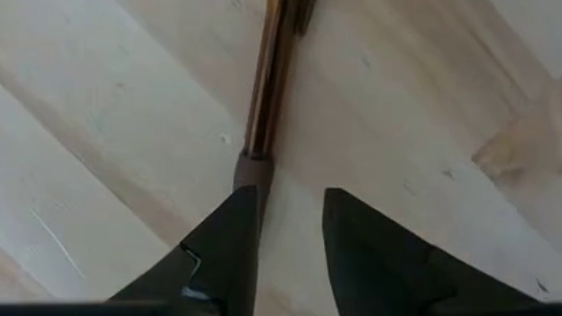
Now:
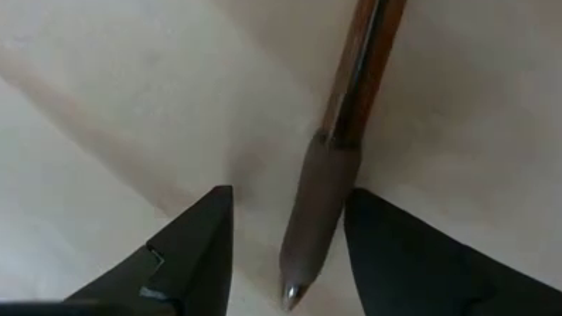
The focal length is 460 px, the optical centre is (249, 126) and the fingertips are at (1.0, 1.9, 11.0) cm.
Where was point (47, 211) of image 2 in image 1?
[41, 203]
